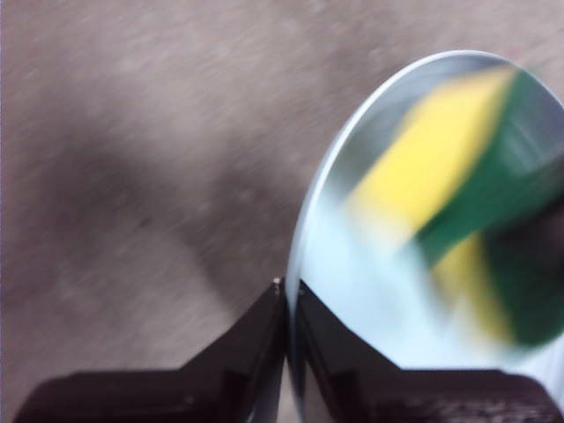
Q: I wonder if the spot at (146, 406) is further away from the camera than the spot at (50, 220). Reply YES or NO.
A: NO
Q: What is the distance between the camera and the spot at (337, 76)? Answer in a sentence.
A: The estimated depth of the spot at (337, 76) from the camera is 325 mm.
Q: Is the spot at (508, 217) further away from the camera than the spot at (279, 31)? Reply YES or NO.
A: NO
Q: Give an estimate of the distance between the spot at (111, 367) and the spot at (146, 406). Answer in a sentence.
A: From the spot at (111, 367) to the spot at (146, 406) it is 190 mm.
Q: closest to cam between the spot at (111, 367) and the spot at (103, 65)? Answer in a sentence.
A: Weighing the spot at (111, 367) against the spot at (103, 65) for camera distance, the nearer is the spot at (111, 367).
